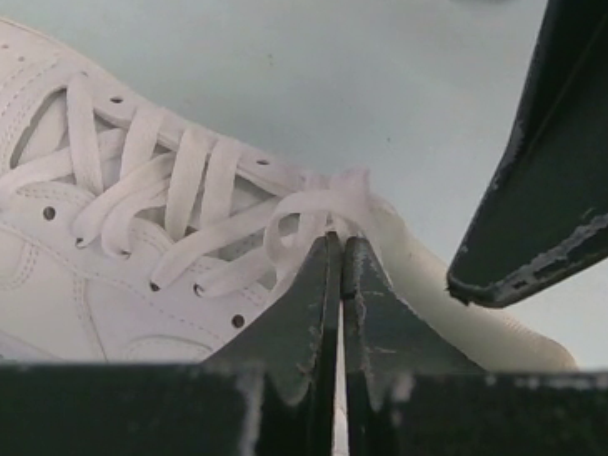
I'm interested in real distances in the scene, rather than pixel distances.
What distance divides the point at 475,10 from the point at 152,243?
0.272 metres

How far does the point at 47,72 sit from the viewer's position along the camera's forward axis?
20.5 cm

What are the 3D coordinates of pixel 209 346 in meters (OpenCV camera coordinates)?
(-0.027, 0.034, 0.191)

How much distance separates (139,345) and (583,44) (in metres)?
0.152

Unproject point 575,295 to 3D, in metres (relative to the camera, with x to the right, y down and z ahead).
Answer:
(0.157, 0.039, 0.369)

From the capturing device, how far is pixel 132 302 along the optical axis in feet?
0.642

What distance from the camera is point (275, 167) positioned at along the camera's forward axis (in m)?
0.196

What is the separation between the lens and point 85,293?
0.201 meters

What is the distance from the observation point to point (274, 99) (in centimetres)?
31.0

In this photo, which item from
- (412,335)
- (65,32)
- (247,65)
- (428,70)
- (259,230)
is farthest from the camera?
(428,70)

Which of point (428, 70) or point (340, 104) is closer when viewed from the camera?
point (340, 104)

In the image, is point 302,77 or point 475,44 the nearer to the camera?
point 302,77

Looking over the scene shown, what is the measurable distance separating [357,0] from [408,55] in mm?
41

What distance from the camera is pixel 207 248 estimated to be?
186 mm

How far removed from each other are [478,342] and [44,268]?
0.148 meters

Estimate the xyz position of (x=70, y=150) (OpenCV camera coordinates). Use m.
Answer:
(-0.069, -0.023, 0.196)

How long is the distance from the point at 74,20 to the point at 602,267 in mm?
316

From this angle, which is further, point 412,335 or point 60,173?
point 60,173

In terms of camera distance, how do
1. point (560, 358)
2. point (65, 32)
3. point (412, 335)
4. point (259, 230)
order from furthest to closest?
point (65, 32) → point (560, 358) → point (259, 230) → point (412, 335)

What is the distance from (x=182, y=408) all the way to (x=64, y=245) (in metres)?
0.173

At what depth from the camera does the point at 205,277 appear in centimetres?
18.3

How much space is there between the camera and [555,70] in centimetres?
12.0

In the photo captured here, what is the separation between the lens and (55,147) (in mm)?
199
